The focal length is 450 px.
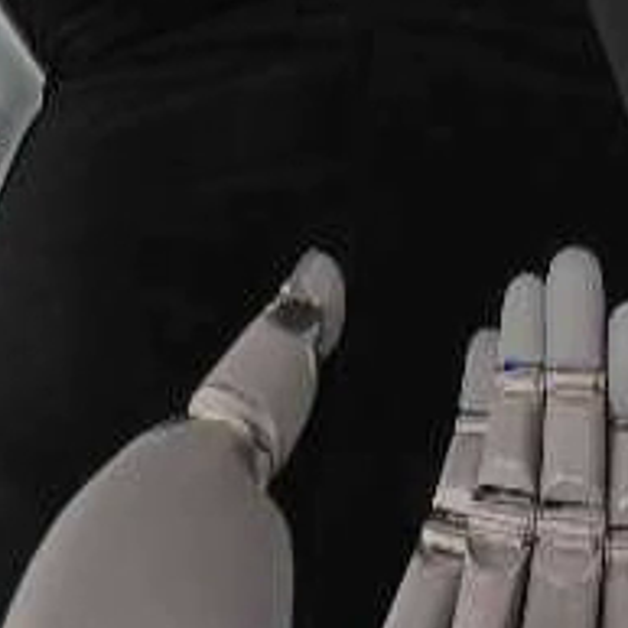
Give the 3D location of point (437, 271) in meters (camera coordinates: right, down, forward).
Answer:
(0.208, -0.061, 0.745)

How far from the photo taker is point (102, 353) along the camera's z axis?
2.964 ft

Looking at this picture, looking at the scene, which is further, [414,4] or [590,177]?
[414,4]

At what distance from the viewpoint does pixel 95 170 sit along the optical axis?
1.190 metres

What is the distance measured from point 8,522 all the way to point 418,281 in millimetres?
948

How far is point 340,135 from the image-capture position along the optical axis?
947mm

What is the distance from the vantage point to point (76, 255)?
1068 mm

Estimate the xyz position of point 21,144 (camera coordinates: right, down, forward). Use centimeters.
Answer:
(-108.5, -54.4, 146.6)

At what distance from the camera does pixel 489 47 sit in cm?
94.8

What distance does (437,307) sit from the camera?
71.7 cm

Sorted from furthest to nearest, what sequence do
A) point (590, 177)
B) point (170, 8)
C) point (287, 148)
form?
point (170, 8) > point (287, 148) > point (590, 177)

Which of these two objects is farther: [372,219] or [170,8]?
[170,8]

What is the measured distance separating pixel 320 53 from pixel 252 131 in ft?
0.820

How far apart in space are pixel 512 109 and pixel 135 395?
886 millimetres

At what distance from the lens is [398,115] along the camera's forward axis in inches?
36.44

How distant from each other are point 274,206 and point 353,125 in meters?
0.224

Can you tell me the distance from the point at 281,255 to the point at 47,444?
59.8 cm

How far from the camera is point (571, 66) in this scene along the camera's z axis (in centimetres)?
86.2

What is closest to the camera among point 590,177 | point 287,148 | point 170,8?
point 590,177

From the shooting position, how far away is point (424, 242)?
77.6 cm

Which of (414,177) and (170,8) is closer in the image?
(414,177)

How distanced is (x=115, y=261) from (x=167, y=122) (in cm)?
36.0

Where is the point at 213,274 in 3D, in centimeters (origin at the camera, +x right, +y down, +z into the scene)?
(-20.0, -6.5, 88.7)
